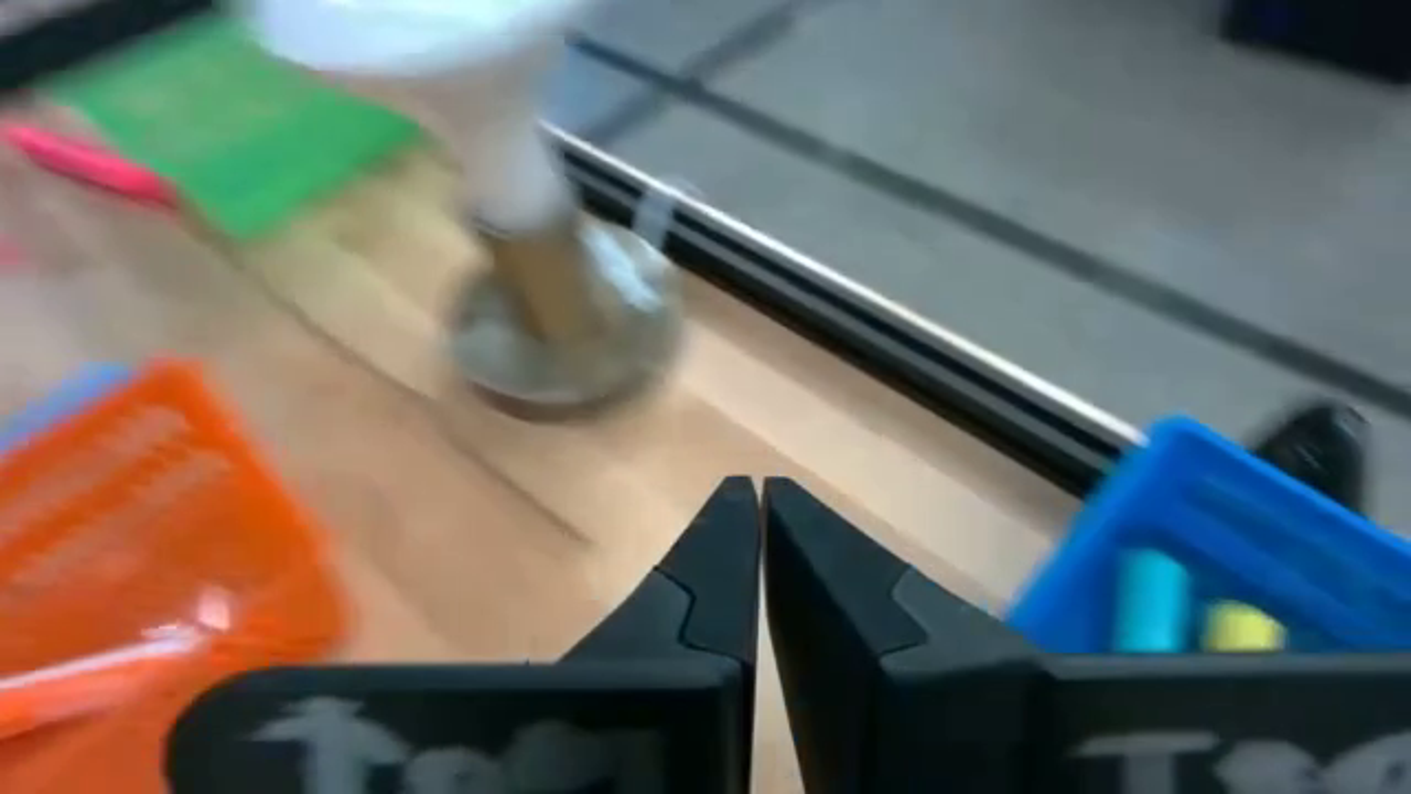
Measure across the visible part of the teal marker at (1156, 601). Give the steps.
Actual size ~ 2.2 cm
Edge pixels: (1116, 601), (1189, 601)
Size in the image = 1189 - 1116 = 73 px
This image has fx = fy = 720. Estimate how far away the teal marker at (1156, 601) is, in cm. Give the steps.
Distance from the camera = focal length * actual size / size in the image = 720 * 2.2 / 73 = 21.7 cm
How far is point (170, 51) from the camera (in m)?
0.480
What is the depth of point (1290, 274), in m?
1.443
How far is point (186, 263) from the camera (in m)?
0.366
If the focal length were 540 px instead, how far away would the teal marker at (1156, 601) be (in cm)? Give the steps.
Distance from the camera = focal length * actual size / size in the image = 540 * 2.2 / 73 = 16.3 cm
